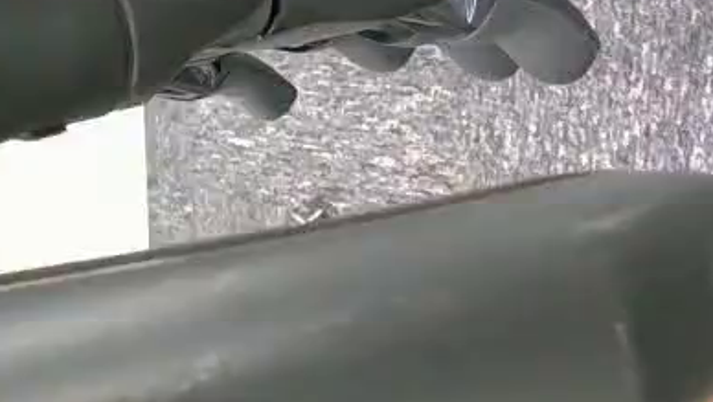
### From where this photo was taken, how far away is the spot at 190,195? I need it in millimeters. Number only.
993

### Distance of the spot at 190,195 relative to the spot at 158,147? I need it in millimeters. Number only.
83

### For this image, is the camera closer to the spot at 664,35 or not, when compared with the spot at 515,142?
yes

### Estimate the camera's range to the spot at 465,156. I need it in millimeters. Number only.
681

